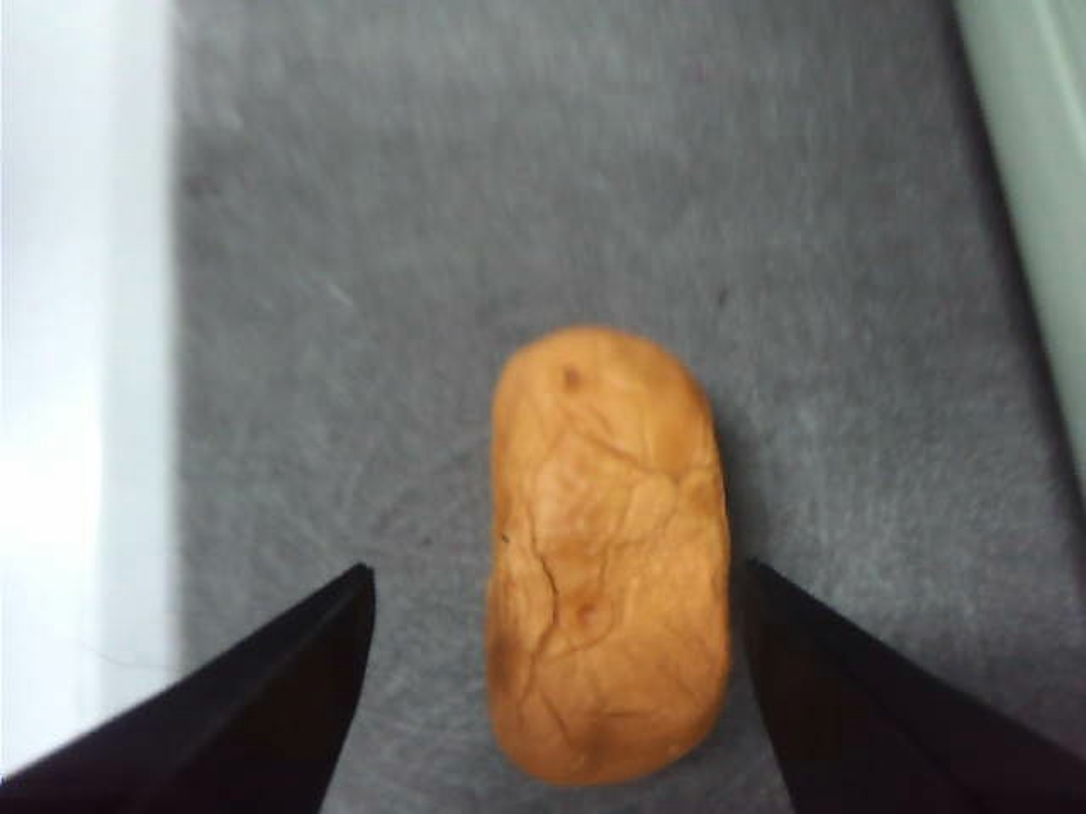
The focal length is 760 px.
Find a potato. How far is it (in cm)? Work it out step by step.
Location: (608, 660)
Edges: (607, 329), (607, 782)
Size in pixels = 782 - 329 = 453 px
Actual size ≈ 8.8 cm
Distance from the camera = focal length · actual size / size in pixels = 760 · 8.8 / 453 = 14.8 cm
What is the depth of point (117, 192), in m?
0.207
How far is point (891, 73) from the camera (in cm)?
22.0
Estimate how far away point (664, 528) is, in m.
0.145
